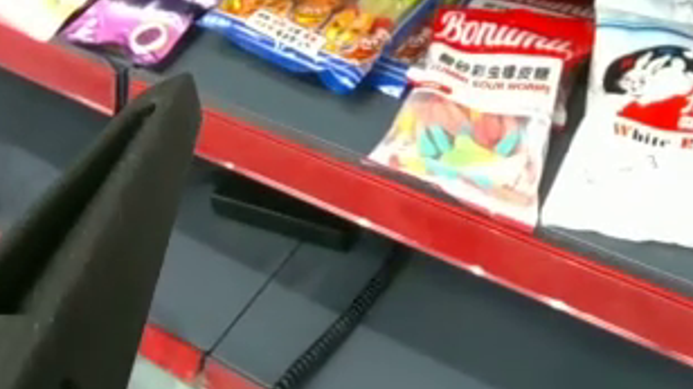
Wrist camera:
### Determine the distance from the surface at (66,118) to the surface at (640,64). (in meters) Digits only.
0.917

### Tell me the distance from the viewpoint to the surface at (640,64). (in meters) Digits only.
0.506

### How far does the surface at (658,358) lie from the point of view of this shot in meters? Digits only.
0.830

